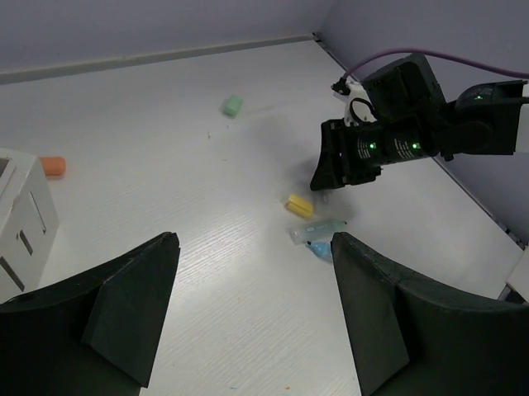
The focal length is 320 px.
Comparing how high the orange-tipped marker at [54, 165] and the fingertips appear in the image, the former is higher.
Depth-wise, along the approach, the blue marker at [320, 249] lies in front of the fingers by 16.6 centimetres.
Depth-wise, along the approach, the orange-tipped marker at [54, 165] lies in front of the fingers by 20.7 centimetres.
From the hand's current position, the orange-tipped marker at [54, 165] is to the left.
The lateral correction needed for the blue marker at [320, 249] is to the right.
